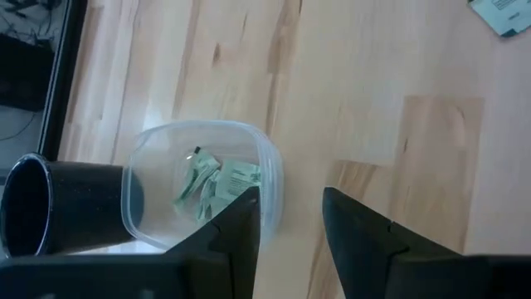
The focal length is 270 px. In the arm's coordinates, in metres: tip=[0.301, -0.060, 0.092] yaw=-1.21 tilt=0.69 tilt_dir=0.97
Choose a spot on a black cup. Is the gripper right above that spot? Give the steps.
Black cup: pixel (61, 200)
Where the gripper would land: (337, 202)
Gap right in the image ≈ -0.209 m
Gap up in the image ≈ 0.002 m
Image right, in the arm's axes = (cos(yaw), sin(yaw)) = (cos(-1.21), sin(-1.21)) = (0.353, -0.936)
Image up, in the arm's axes = (-sin(yaw), cos(yaw)) = (0.936, 0.353)
Move = gap right · image right + gap up · image up = -0.209 · (0.353, -0.936) + 0.002 · (0.936, 0.353) = (-0.072, 0.196) m
Target = tip + move = (0.301, -0.060) + (-0.072, 0.196) = (0.229, 0.136) m
Distance to move = √((-0.072)² + 0.196²) = 0.209 m
Lined up (within 0.02 m)? 0.209 ≥ 0.02, so no
